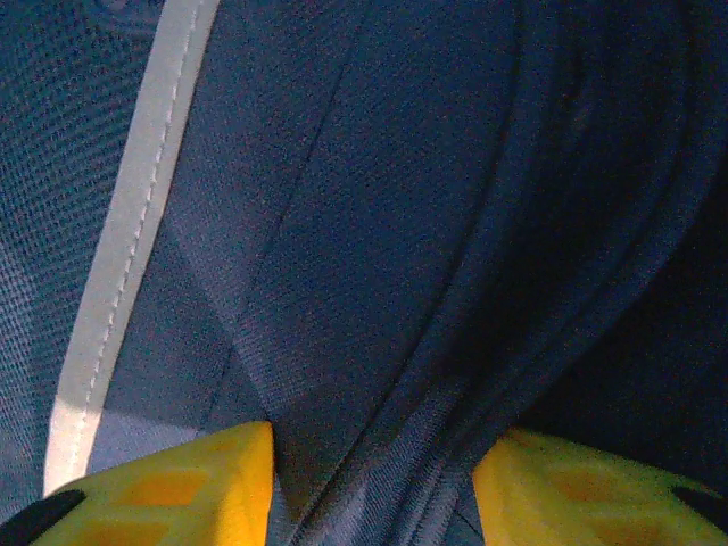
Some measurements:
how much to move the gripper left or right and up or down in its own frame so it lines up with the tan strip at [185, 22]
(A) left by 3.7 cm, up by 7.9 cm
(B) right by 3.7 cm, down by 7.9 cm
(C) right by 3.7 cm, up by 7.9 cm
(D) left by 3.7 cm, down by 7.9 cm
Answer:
(A) left by 3.7 cm, up by 7.9 cm
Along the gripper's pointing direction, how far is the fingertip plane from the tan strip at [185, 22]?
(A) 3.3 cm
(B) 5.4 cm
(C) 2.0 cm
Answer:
(A) 3.3 cm
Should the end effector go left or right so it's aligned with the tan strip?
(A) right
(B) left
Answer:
(B) left
